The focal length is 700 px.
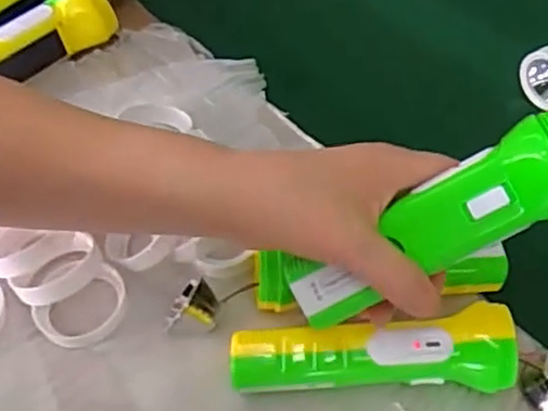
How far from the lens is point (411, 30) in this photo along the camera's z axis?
0.668 meters

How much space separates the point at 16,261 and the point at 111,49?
0.663ft

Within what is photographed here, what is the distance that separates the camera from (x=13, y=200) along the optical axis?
0.353 m

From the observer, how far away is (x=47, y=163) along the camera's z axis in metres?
0.337

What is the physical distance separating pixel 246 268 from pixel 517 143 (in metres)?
0.212

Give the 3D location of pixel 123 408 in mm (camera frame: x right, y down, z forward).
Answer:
(-81, 113, 423)

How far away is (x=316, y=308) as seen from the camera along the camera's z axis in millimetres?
359

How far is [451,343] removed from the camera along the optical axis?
392mm

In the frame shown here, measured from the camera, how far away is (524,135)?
1.044ft

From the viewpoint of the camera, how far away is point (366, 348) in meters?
0.397

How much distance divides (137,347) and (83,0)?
0.854 feet

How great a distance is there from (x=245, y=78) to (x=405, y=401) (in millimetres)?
278

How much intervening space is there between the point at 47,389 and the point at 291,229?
0.188 m

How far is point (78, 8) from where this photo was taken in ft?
1.751

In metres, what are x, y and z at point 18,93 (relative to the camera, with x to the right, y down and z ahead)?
(-0.115, -0.053, 0.344)

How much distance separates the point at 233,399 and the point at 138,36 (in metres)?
0.306

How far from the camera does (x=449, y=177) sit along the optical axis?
1.087ft

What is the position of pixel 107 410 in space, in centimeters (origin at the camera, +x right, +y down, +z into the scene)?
(-8.9, 11.3, 42.2)
